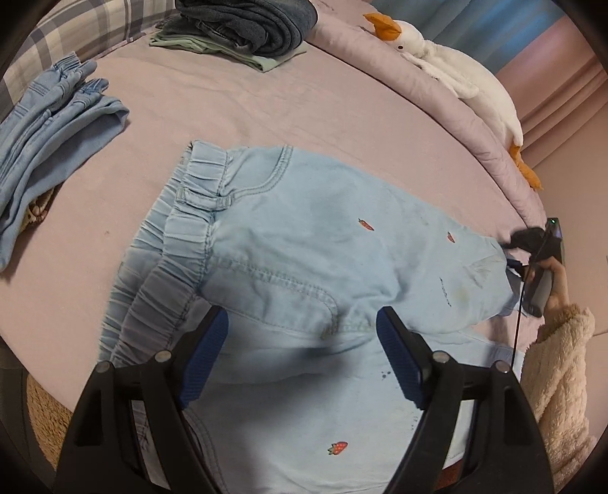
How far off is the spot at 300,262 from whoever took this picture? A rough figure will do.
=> 15 centimetres
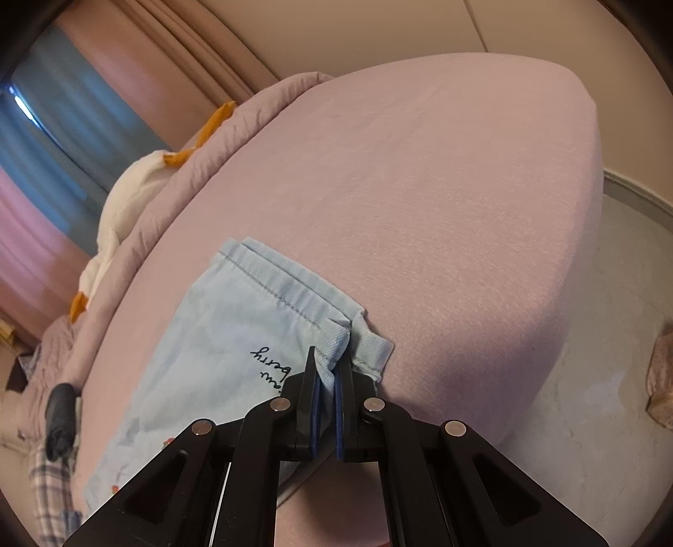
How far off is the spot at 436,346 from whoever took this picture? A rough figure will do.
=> 9 centimetres
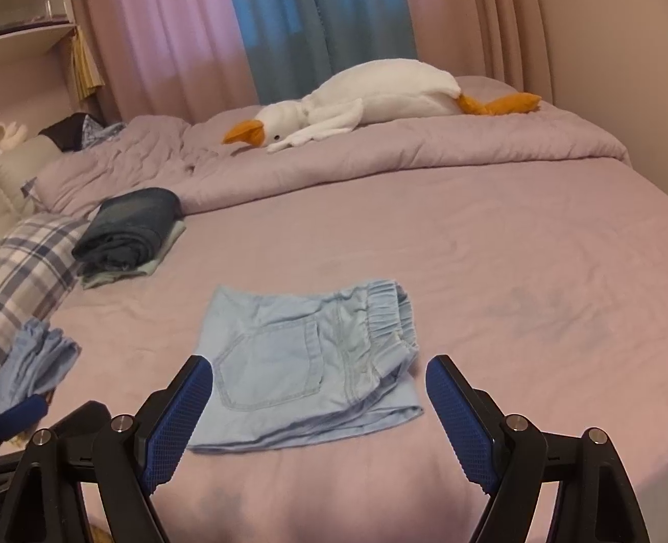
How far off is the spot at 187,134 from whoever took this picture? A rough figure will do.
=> 115 centimetres
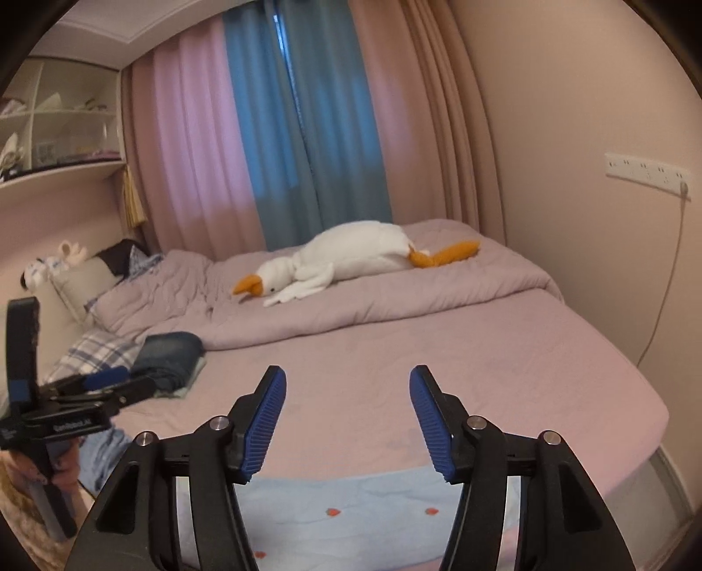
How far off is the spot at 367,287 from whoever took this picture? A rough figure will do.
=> 88 centimetres
